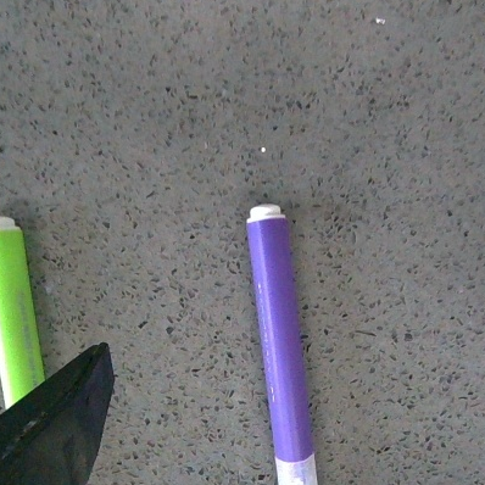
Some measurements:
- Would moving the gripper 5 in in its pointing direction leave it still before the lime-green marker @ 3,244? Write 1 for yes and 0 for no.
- 0
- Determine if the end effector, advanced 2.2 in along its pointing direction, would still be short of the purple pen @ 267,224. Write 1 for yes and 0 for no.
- 1
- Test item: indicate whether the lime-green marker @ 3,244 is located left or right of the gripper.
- left
